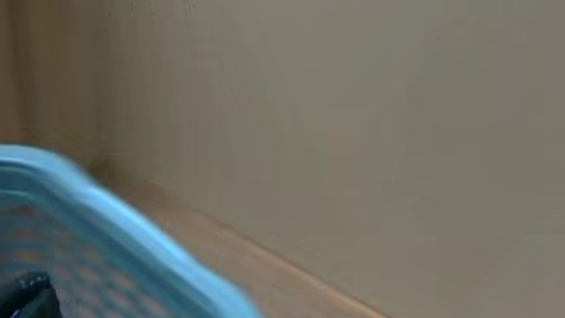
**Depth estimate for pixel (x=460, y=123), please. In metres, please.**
0.526 m.

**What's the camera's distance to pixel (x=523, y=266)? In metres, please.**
0.565 m.

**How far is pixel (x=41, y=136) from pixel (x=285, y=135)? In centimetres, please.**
33.1 cm.

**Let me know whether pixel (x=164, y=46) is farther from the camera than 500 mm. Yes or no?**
Yes.

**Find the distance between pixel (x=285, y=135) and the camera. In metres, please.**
0.660 m.

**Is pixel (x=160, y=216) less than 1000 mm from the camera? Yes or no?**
Yes.

